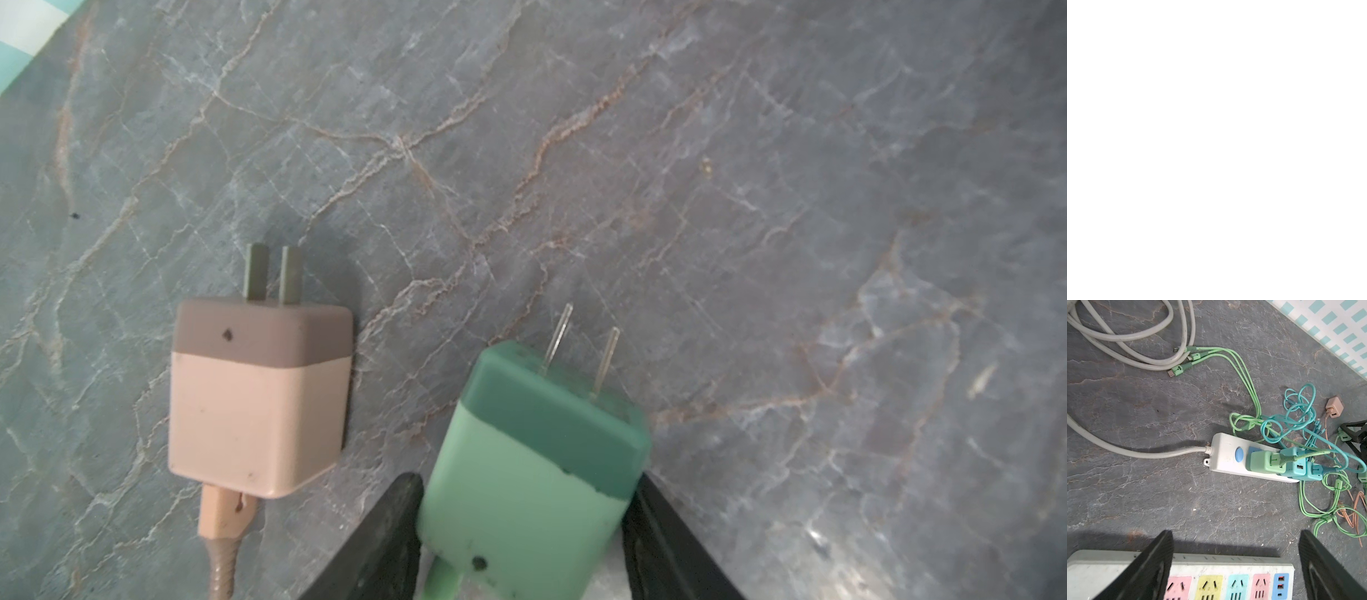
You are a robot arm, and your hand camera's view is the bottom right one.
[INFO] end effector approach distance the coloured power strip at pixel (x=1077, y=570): 1.0in
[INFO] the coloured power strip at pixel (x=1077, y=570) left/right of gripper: left
